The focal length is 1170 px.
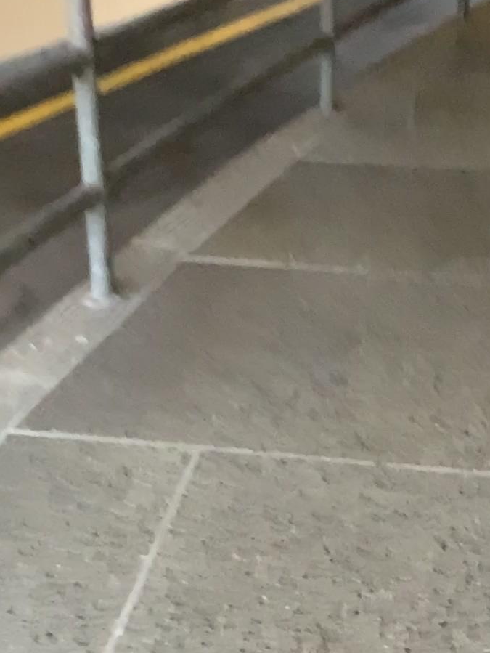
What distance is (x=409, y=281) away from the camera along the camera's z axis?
2.25 metres

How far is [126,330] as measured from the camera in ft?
6.86

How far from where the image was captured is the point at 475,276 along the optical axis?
2.27 meters

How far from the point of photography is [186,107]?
2484mm

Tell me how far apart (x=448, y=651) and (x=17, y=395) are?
85 centimetres

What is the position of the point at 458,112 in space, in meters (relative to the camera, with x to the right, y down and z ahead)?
(0.61, -0.61, 3.30)

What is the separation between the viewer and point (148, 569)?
1.51 meters

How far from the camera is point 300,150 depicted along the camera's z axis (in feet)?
9.79

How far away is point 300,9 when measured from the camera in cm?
294

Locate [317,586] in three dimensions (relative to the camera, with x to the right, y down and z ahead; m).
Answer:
(0.09, 0.32, 1.47)

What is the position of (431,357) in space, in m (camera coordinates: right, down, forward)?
(0.32, 0.05, 1.98)

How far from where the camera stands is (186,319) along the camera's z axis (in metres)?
2.13

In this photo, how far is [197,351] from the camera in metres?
2.01
